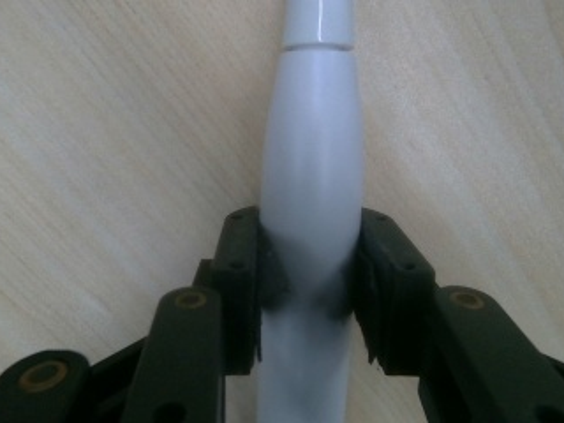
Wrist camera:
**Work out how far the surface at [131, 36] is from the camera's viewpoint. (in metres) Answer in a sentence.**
The distance from the camera to the surface at [131, 36] is 0.101 m.

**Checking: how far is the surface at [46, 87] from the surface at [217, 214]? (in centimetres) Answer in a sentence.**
Taking depth into account, the surface at [46, 87] and the surface at [217, 214] are 6.0 cm apart.

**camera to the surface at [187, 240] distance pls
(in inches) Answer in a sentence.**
The surface at [187, 240] sits 4.7 in from the camera.

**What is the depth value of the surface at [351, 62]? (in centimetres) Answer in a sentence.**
Seen from the camera, the surface at [351, 62] lies at a depth of 8.2 cm.

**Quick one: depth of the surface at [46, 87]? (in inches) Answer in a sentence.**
The surface at [46, 87] appears at a camera distance of 4.1 in.

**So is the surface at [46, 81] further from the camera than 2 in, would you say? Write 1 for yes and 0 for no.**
1

